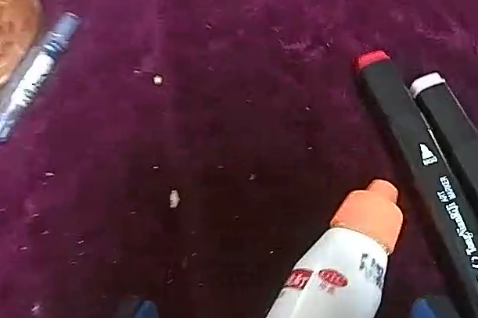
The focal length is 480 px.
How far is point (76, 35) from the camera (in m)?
0.205
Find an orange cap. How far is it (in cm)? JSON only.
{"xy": [370, 210], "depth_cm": 14.4}
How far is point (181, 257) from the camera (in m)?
0.160
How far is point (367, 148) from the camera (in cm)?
16.7
